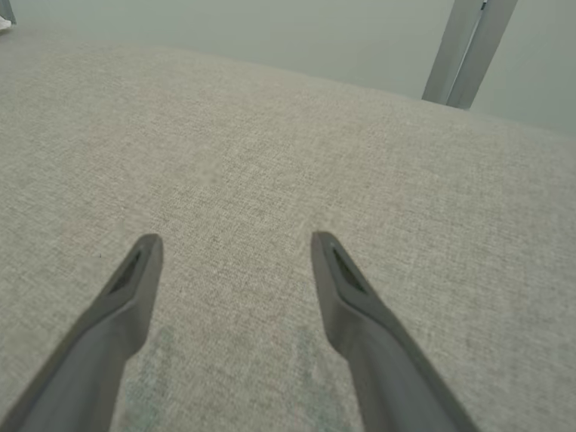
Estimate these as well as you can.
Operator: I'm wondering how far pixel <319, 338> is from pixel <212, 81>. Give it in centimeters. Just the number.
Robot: 23.2
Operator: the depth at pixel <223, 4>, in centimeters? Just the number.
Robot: 63.8
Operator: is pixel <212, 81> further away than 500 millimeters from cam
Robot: nope
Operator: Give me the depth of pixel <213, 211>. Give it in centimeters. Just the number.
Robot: 17.0
